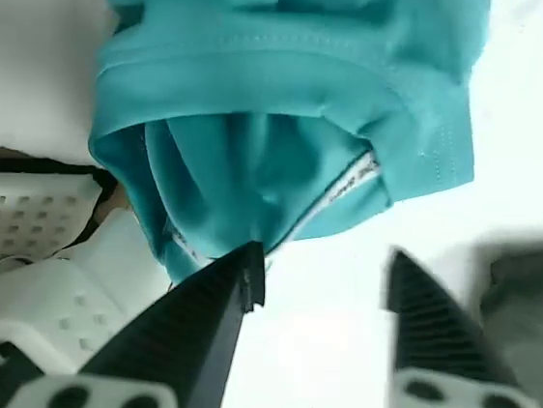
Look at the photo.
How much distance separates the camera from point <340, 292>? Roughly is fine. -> Close to 23 cm.
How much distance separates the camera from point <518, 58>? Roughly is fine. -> Close to 17 cm.
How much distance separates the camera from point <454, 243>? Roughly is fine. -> Close to 21 cm.
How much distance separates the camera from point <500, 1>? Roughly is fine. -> Close to 16 cm.
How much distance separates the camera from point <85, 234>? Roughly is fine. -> Close to 21 cm.
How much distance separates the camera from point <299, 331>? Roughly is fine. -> Close to 24 cm.
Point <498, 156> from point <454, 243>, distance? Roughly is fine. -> Just about 5 cm.
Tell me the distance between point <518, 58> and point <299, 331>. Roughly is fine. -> Best guess: 17 cm.
